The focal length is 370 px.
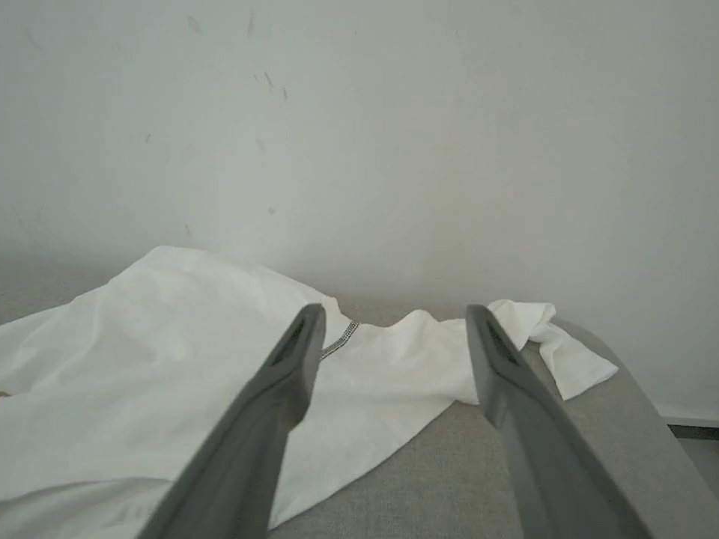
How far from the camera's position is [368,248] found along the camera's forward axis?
53.7cm

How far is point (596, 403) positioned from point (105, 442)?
1.283 ft

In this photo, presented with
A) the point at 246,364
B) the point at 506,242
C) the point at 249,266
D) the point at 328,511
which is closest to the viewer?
the point at 328,511

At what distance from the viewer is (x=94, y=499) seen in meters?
0.22

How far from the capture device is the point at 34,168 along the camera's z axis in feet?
1.73

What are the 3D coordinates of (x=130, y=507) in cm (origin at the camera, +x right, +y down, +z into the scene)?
(-13.0, 13.6, 21.8)

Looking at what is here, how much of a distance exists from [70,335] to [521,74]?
51.3cm

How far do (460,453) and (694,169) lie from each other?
471 millimetres

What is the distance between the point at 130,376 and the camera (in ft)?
0.98

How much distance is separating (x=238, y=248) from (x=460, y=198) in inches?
12.89

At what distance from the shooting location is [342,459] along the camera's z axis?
0.825 feet

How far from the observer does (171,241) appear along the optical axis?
568 millimetres

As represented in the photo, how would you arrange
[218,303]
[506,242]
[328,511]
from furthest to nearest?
[506,242] → [218,303] → [328,511]

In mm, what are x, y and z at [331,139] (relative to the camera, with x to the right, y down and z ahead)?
(-35, -160, 459)

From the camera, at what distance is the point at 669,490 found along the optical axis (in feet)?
0.84

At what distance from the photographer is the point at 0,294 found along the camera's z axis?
385mm

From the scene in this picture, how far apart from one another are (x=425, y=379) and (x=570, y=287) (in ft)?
1.14

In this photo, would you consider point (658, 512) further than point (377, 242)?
No

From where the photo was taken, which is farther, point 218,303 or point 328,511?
point 218,303

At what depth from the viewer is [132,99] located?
0.46 m

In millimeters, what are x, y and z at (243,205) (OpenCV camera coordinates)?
(-158, -88, 522)

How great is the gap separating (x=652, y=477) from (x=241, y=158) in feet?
1.76

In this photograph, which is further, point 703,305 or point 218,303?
point 703,305
